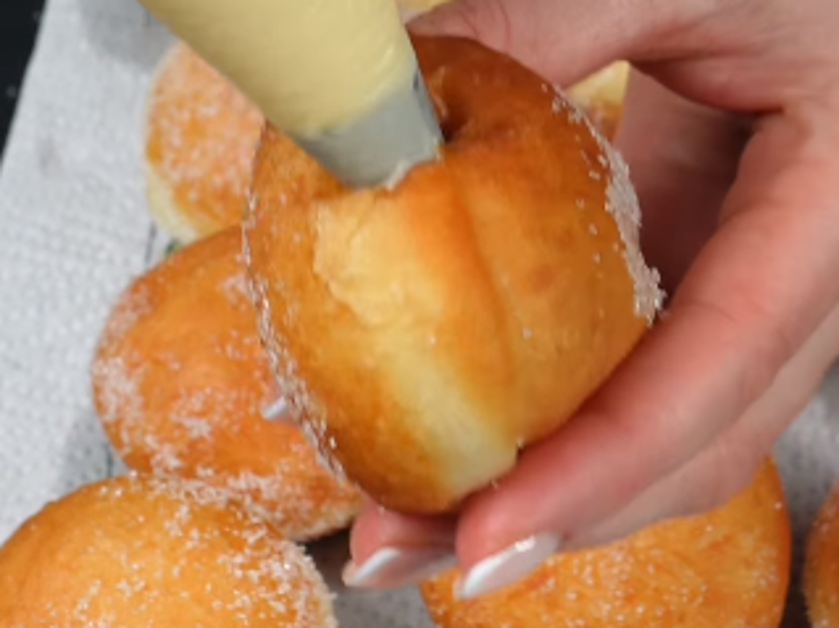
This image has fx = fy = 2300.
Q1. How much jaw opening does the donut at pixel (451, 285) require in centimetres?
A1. 6.3 cm.

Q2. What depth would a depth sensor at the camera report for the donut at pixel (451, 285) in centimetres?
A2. 33.0 cm.

